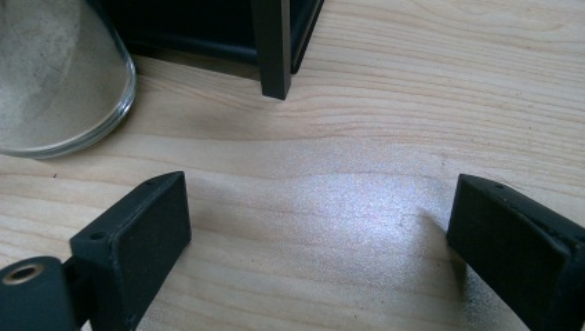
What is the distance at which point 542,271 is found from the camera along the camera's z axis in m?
0.063

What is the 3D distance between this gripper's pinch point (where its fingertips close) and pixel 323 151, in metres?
0.026

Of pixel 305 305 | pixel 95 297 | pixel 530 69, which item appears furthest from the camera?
pixel 530 69

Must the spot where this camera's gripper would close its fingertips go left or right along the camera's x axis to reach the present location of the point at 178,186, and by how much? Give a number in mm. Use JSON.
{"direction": "left", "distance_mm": 42}

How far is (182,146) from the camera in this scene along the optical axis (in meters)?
0.137

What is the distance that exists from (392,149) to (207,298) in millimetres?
98

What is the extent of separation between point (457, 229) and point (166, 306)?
10.1cm

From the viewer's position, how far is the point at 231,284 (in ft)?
0.379

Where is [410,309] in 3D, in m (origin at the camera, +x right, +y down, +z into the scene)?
(0.044, 0.054, 0.111)

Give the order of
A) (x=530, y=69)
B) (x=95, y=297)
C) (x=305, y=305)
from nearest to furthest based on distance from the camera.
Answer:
(x=95, y=297)
(x=305, y=305)
(x=530, y=69)

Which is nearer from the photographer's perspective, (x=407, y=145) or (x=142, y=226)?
(x=142, y=226)

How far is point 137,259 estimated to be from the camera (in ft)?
0.219

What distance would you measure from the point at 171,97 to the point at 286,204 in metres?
0.078

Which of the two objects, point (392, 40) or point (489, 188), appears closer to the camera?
point (489, 188)

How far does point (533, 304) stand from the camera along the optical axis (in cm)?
6.6

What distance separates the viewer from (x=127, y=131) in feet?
0.465

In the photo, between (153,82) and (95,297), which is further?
(153,82)

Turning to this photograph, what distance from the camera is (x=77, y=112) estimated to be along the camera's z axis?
11.6cm

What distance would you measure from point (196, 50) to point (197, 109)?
0.027 meters

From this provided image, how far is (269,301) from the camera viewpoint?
11.3 centimetres

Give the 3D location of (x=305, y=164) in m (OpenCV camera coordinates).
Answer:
(0.006, 0.000, 0.132)

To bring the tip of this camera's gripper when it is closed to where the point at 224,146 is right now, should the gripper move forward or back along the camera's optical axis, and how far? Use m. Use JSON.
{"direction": "forward", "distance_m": 0.024}

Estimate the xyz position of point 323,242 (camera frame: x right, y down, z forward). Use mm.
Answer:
(13, 31, 121)

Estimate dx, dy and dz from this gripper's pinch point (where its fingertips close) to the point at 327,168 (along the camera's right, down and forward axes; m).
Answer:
(0.007, -0.005, 0.019)

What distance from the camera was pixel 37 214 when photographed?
0.423 feet

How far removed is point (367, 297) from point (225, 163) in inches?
3.15
